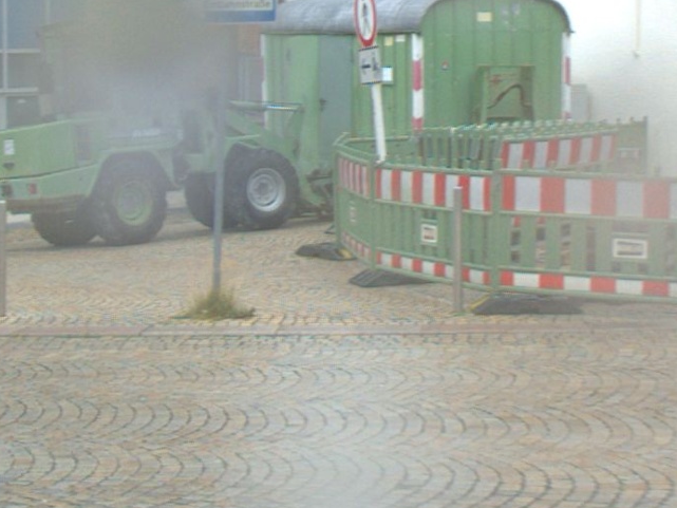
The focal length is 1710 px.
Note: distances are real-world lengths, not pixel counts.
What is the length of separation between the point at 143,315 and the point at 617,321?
12.0 feet

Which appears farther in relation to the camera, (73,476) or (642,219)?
(642,219)

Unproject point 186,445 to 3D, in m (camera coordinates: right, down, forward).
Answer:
(-0.77, 0.92, 8.72)

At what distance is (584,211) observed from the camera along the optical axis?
1281 cm

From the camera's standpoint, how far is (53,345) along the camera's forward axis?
40.9ft

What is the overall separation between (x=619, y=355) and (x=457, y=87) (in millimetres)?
9393

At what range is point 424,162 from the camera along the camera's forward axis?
54.8ft

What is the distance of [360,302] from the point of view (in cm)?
1387

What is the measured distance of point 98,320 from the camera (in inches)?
528

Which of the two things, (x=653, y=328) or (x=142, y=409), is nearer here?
(x=142, y=409)

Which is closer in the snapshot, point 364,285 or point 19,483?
point 19,483

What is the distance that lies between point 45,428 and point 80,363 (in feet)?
7.33

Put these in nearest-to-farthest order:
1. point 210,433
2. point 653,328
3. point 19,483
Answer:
point 19,483 < point 210,433 < point 653,328

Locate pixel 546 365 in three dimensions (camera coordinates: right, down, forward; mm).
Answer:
(1317, 673, 10875)

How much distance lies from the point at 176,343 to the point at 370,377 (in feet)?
7.23

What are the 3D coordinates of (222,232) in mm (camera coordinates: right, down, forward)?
(-1471, -259, 21692)

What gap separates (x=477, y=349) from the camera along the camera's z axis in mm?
12961

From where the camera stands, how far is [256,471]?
8194 mm

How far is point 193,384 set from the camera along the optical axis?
10667 millimetres

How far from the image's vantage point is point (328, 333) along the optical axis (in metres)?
12.5

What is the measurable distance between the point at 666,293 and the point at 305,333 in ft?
8.79

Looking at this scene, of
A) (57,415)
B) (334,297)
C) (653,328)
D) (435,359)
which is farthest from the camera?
(334,297)

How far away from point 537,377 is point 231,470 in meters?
2.83
